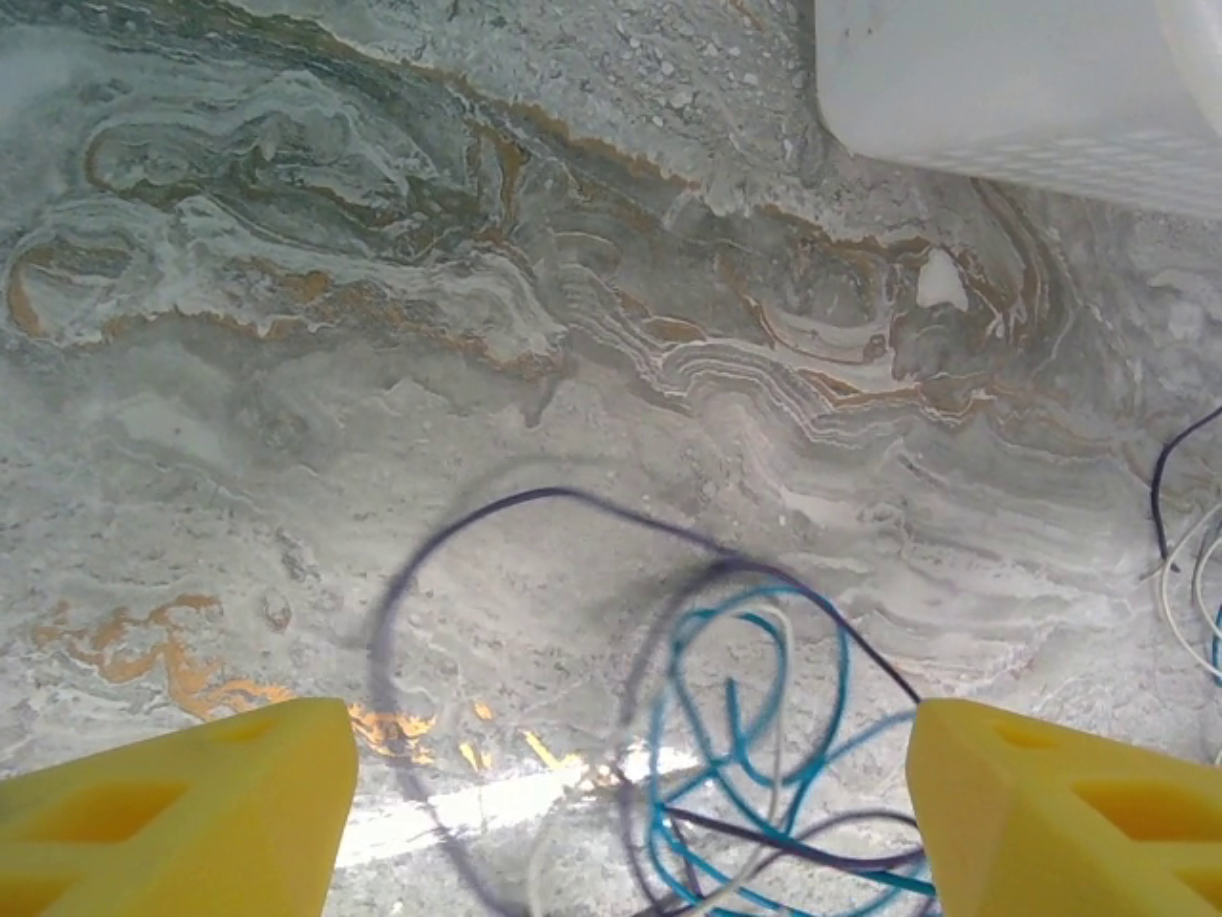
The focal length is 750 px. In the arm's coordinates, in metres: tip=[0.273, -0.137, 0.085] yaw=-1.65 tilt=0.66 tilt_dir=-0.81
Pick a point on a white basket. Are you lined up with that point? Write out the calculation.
White basket: at (1079, 96)
Going straight down, the gripper lands at: (472, 633)
Offset right in the image ≈ 0.085 m
Offset up in the image ≈ 0.099 m
Image right, in the arm's axes = (cos(yaw), sin(yaw)) = (cos(-1.65), sin(-1.65)) = (-0.079, -0.997)
Image up, in the arm's axes = (-sin(yaw), cos(yaw)) = (0.997, -0.079)
Move = offset right * image right + offset up * image up = 0.085 * (-0.079, -0.997) + 0.099 * (0.997, -0.079) = (0.092, -0.093) m
Goal = tip + move = (0.273, -0.137) + (0.092, -0.093) = (0.365, -0.230) m
Distance to move = sqrt(0.092^2 + (-0.093)^2) = 0.131 m
Lined up (within 0.02 m)? 0.131 >= 0.02, so no
